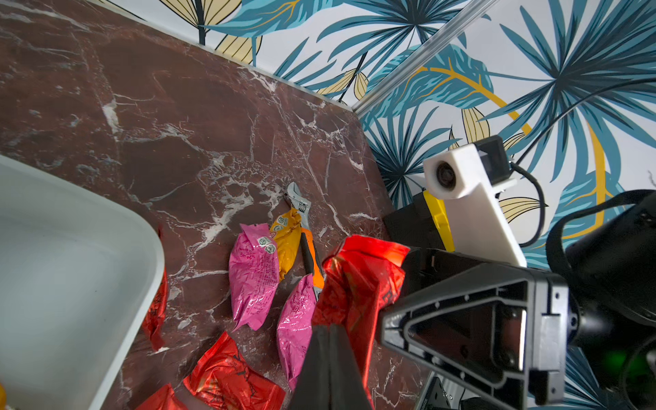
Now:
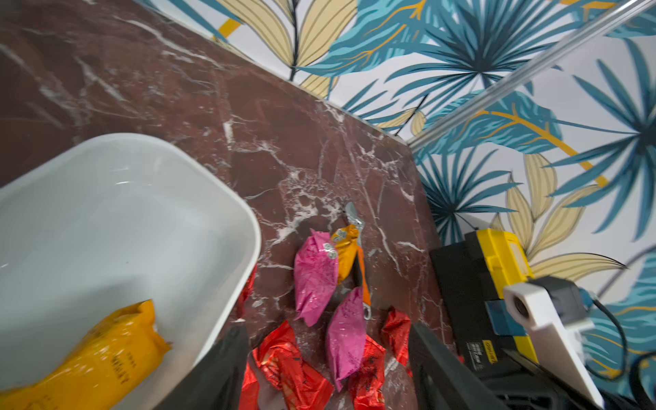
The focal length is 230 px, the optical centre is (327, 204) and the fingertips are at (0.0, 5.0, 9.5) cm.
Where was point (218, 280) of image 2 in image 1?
[117, 313]
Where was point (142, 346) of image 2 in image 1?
out of view
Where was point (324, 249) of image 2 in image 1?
[259, 245]
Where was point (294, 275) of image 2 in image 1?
[229, 280]
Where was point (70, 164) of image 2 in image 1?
out of view
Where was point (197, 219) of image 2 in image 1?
[80, 239]
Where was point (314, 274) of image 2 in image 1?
[252, 274]
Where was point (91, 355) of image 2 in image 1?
out of view
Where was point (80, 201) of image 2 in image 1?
out of view
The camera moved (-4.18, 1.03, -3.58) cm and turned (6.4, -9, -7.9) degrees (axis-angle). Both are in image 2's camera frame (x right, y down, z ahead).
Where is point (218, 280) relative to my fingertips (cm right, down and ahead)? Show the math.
In image 1: (117, 313)
Lens distortion: small
Without the rotation = (117, 313) rotated by (-6.4, 9, 7.9) degrees = (154, 304)
Parallax in x = 154 - 218 = -64 px
Pixels from centre = 154 - 327 = -173 px
Depth = (focal length · move right - pixels from centre · move ahead) / parallax = (230 · (-4.18) - (-173) · (-3.58)) / (-64) = (-961.4 - 619.34) / (-64) = -1580.74 / (-64) = 24.7 cm
Right of the camera ≈ -11.7 cm
Down from the camera ≈ 7.7 cm
From the fingertips = (right, down, depth) - fingertips = (-11.7, 7.7, 24.7) - (0.0, 5.0, 9.5) = (-11.7, 2.7, 15.2) cm
Between the fingers? no
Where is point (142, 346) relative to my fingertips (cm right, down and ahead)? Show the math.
In image 1: out of view, so can't triangulate
Depth ≈ 18.1 cm
Right of the camera ≈ -14.6 cm
Down from the camera ≈ 10.5 cm
From the fingertips = (right, down, depth) - fingertips = (-14.6, 10.5, 18.1) - (0.0, 5.0, 9.5) = (-14.6, 5.5, 8.6) cm
Between the fingers? no
